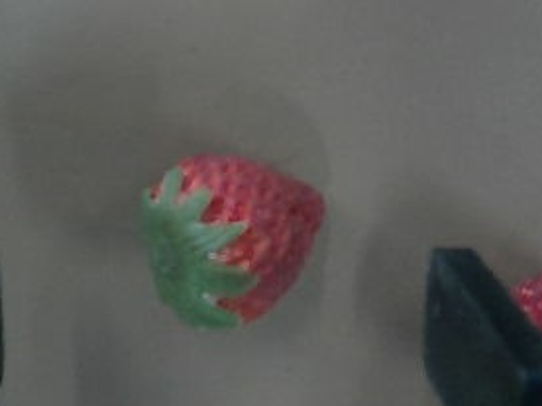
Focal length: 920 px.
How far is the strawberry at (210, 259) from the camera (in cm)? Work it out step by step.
True size ≈ 3.1 cm
Opposite edges: (185, 320), (252, 161)
Apparent size = √((252 - 185)² + (320 - 161)²) = 173 px
Depth = focal length × true size / apparent size = 920 × 3.1 / 173 = 16.5 cm
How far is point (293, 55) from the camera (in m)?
0.175
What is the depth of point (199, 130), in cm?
18.0
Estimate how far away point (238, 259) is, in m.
0.160
